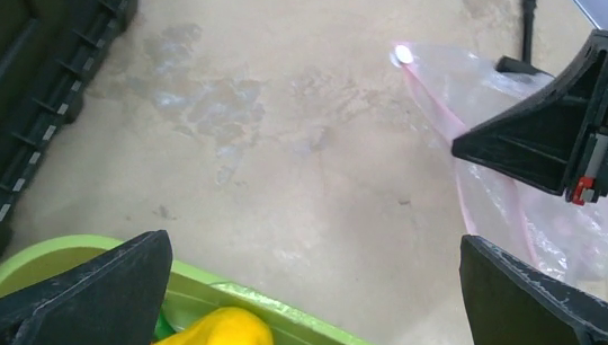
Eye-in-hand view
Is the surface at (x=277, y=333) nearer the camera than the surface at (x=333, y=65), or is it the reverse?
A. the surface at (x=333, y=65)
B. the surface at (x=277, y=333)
B.
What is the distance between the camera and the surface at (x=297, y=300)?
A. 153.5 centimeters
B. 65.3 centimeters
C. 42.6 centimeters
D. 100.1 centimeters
C.
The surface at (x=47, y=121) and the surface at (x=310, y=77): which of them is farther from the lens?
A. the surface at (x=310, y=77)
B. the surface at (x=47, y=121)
A.
